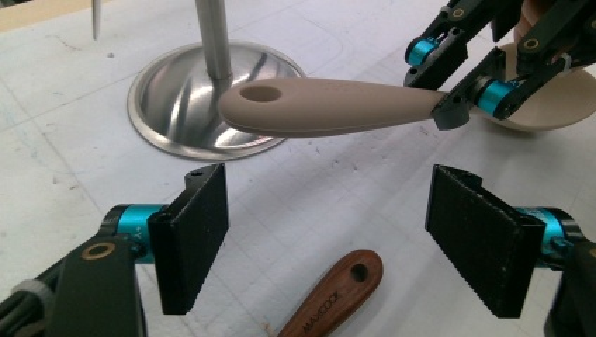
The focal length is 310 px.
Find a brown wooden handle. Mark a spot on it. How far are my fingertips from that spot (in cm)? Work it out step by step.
Where the fingertips would meet: pixel (324, 188), depth ~ 11.4 cm
Brown wooden handle: pixel (338, 295), depth ~ 15.5 cm
Forward = object depth - fingertip depth = 15.5 - 11.4 = 4.1 cm
Right of the fingertips ~ 1.1 cm
Down from the fingertips ~ 5.8 cm
Total distance = sqrt(forward**2 + right**2 + down**2) = sqrt(4.1**2 + 1.1**2 + 5.8**2) = 7.2 cm
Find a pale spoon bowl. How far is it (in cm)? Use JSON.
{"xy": [555, 106], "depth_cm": 23.8}
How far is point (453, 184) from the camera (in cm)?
8.3
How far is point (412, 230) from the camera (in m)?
0.195
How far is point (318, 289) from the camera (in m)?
0.159
